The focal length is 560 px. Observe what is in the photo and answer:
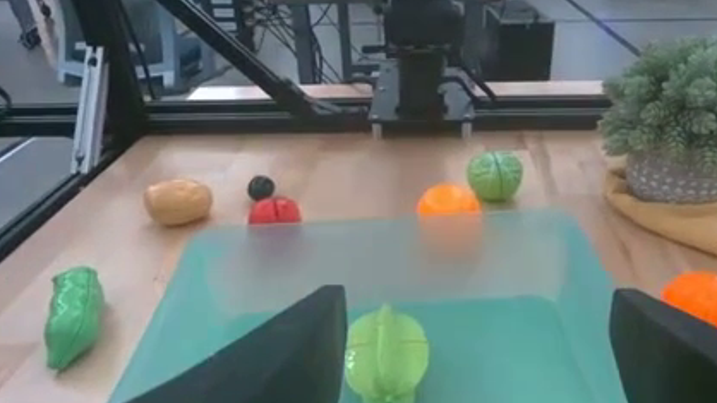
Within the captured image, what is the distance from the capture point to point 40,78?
11.345 ft

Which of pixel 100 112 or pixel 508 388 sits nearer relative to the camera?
pixel 508 388

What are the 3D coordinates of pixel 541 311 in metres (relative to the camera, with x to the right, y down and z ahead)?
(0.129, 0.077, 0.378)

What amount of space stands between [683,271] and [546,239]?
12.8 centimetres

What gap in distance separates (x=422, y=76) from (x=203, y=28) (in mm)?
249

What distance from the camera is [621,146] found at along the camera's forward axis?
446mm

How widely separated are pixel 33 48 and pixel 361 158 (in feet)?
12.892

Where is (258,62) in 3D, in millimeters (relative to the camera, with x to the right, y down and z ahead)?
(-112, -159, 667)

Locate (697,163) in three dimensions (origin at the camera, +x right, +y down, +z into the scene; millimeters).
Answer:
(264, -30, 407)

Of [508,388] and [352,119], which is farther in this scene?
[352,119]

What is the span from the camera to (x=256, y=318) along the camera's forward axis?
399 mm

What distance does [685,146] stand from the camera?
405 millimetres

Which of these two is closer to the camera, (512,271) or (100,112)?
(512,271)

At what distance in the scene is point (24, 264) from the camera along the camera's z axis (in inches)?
19.18

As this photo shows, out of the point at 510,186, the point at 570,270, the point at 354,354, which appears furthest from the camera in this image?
the point at 510,186

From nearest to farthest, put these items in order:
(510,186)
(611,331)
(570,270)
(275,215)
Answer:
(611,331), (570,270), (275,215), (510,186)

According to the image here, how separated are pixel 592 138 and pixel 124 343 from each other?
20.43 inches

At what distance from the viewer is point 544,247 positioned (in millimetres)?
373

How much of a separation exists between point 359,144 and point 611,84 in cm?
29.1

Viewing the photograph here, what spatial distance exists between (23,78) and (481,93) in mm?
3473

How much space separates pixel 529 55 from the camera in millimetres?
2354

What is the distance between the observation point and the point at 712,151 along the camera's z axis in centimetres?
39.6

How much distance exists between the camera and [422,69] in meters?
0.641
